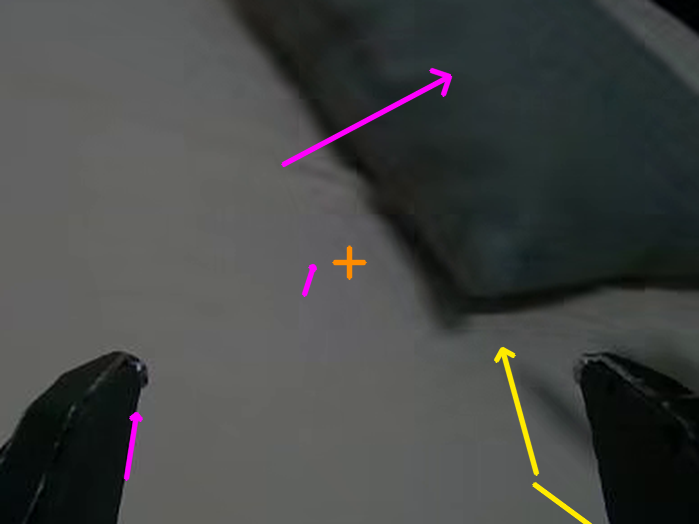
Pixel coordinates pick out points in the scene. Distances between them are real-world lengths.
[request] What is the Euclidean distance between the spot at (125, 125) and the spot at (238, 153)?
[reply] My estimate is 5.6 cm.
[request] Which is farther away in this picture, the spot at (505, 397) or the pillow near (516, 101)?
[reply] The pillow near (516, 101) is farther.
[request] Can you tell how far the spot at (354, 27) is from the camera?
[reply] Estimated at 38.3 cm.
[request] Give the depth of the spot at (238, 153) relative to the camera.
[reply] The spot at (238, 153) sits about 35.4 cm away.
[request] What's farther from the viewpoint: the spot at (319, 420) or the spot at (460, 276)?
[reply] The spot at (460, 276), by depth.
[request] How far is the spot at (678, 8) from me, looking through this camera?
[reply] Somewhere near 97.0 cm.
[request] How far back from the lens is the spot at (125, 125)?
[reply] Roughly 35.0 cm from the viewpoint.
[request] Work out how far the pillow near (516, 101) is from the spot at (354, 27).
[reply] Around 9.9 cm.
